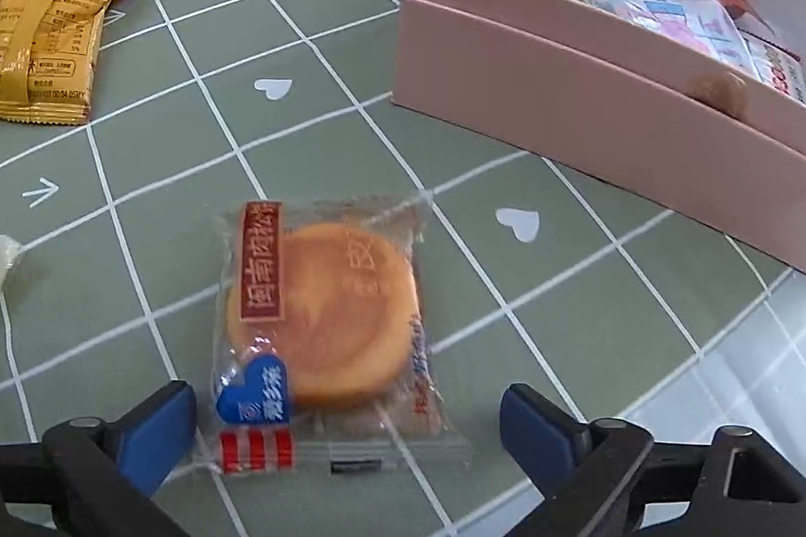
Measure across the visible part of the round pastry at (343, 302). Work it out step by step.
Real size ~ 4.5 cm
Edges: (285, 363), (397, 248)
Apparent size = sqrt((397 - 285)**2 + (363 - 248)**2) = 161 px
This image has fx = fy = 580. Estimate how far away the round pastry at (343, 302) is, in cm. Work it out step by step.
Depth = focal length * real size / apparent size = 580 * 4.5 / 161 = 16.2 cm
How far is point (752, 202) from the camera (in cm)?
17.1
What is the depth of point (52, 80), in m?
0.212
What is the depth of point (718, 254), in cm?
18.6
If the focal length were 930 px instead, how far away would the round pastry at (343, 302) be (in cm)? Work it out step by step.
Depth = focal length * real size / apparent size = 930 * 4.5 / 161 = 26.0 cm
